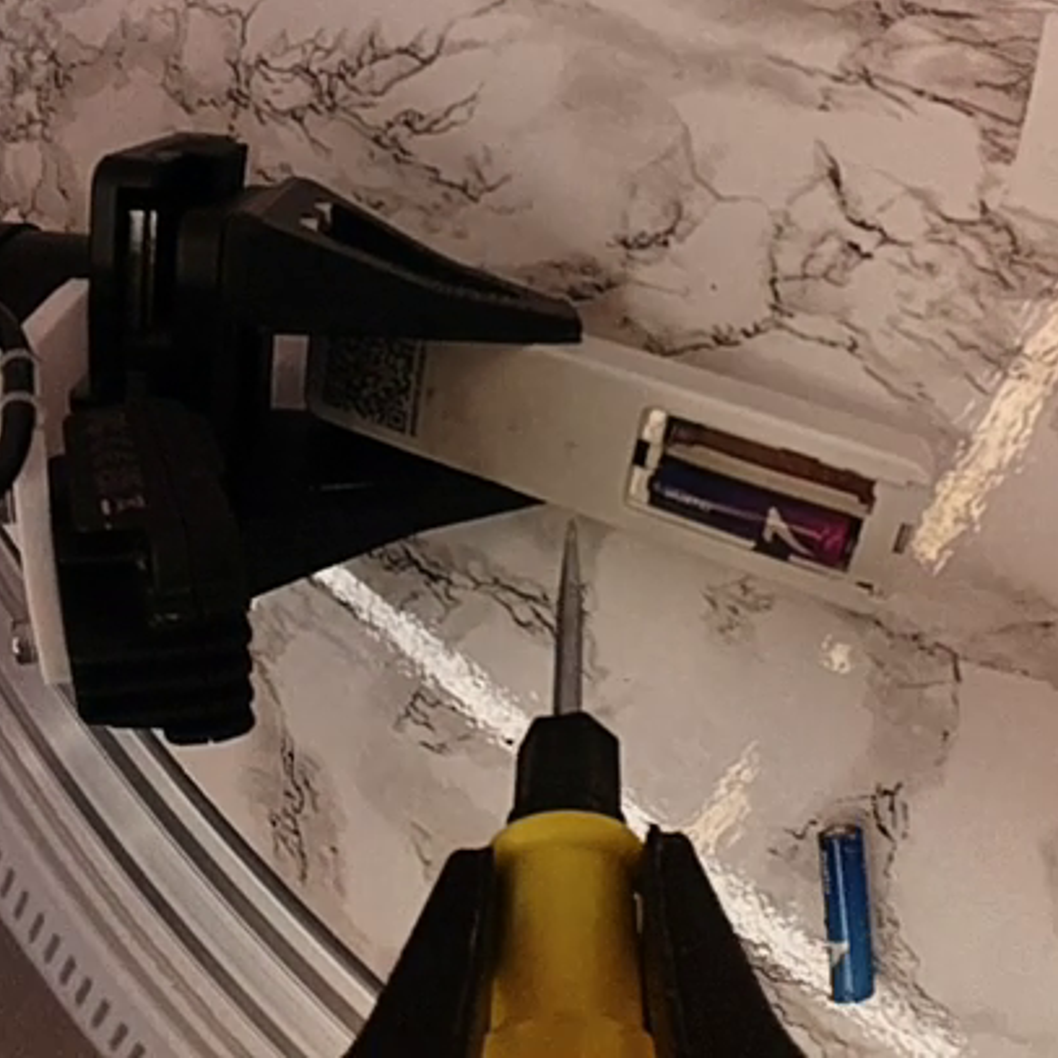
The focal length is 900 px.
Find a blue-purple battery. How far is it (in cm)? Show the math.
Pixel: (786, 526)
Edges: (652, 482), (851, 548)
Apparent span = √((851 − 652)² + (548 − 482)²) = 210 px
Physical span ≈ 4.4 cm
Depth = focal length × physical span ÷ apparent span = 900 × 4.4 ÷ 210 = 18.9 cm
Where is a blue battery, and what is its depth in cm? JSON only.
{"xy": [843, 843], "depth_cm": 17.6}
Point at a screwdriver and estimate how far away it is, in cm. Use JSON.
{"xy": [567, 994], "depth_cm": 7.3}
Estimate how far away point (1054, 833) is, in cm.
16.5
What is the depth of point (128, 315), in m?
0.16
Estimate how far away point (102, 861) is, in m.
0.26
